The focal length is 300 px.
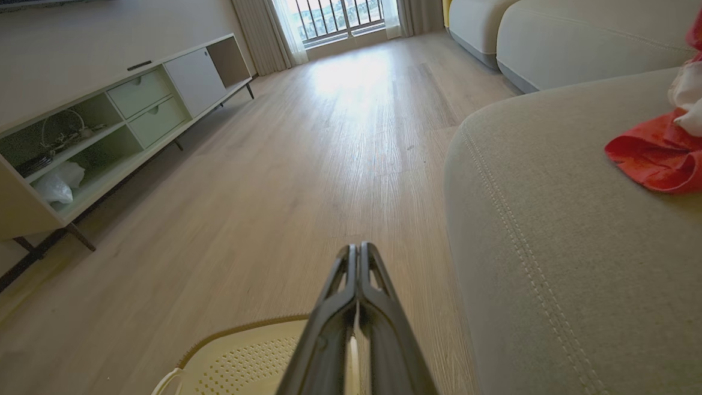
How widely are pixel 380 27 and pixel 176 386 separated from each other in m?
3.587

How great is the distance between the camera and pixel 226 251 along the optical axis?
2.991 feet

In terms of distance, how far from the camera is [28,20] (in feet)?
4.274

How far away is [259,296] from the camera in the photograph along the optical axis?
2.381 feet

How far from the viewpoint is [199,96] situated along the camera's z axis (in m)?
1.818

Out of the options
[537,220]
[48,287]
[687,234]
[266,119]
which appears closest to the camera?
[687,234]

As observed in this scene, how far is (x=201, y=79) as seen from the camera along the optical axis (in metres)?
1.867

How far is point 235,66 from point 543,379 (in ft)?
8.454

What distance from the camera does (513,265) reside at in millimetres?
259

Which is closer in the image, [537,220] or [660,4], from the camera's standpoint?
[537,220]

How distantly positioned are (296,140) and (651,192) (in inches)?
56.10

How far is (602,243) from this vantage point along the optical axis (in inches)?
8.11

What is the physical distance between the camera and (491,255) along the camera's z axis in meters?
0.304

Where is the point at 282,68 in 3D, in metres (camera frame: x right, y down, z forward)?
(-0.771, -1.458, 3.398)

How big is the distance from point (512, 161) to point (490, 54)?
1.452m

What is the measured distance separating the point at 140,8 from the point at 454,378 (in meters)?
2.637

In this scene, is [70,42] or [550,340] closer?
[550,340]

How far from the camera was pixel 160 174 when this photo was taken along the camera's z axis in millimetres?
1673

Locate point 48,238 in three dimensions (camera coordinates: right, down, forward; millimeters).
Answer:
(-1350, 183, 1300)

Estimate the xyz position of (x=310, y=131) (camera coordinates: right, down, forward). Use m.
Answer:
(-0.212, -0.341, 1.567)

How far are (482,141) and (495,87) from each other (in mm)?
1201

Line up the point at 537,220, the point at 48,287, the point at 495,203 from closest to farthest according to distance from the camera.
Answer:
the point at 537,220
the point at 495,203
the point at 48,287
